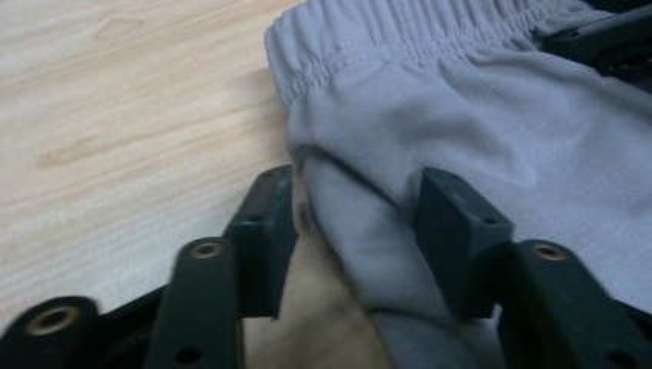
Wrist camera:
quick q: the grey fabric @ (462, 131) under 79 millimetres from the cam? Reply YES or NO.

NO.

